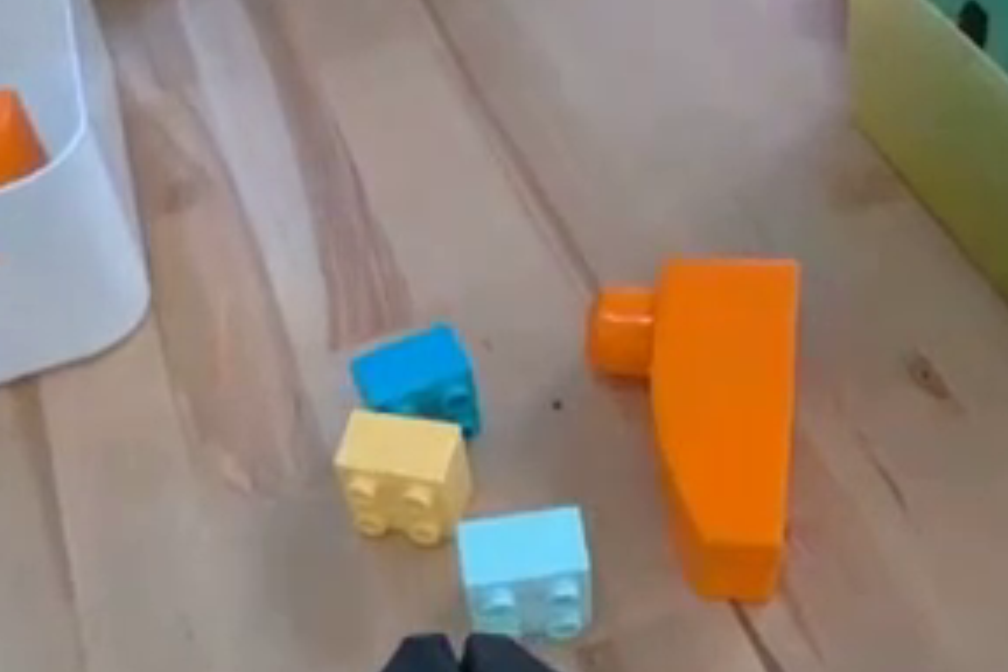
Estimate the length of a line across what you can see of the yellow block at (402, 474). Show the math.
Real size ~ 3.1 cm
Edge pixels: (395, 526), (410, 419)
Size in the image = sqrt((410 - 395)**2 + (526 - 419)**2) = 108 px
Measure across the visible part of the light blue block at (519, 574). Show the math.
Real size ~ 3.1 cm
Edge pixels: (463, 574), (589, 574)
Size in the image = 589 - 463 = 126 px
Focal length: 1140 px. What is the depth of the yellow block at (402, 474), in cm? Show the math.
Distance = focal length * real size / size in the image = 1140 * 3.1 / 108 = 32.7 cm
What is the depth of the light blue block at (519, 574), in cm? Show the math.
Distance = focal length * real size / size in the image = 1140 * 3.1 / 126 = 28.0 cm
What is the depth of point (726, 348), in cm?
30.9
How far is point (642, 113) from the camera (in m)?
0.41
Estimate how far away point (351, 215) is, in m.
0.41
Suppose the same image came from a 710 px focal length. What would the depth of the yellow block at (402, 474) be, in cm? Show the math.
Distance = focal length * real size / size in the image = 710 * 3.1 / 108 = 20.4 cm
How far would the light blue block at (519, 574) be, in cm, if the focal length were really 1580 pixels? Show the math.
Distance = focal length * real size / size in the image = 1580 * 3.1 / 126 = 38.9 cm
